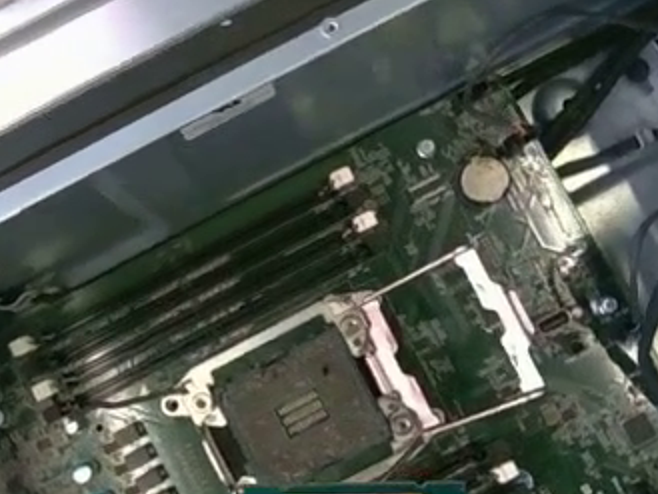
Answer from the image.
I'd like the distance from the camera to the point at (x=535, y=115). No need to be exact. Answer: Maybe 36 cm.
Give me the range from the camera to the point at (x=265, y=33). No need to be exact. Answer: I'd say 19 cm.
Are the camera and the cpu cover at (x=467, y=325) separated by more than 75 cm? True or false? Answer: false
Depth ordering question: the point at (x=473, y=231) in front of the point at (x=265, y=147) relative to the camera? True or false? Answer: false
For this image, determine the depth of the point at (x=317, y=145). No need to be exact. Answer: Roughly 33 cm from the viewpoint.
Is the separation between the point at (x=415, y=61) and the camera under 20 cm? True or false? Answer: false
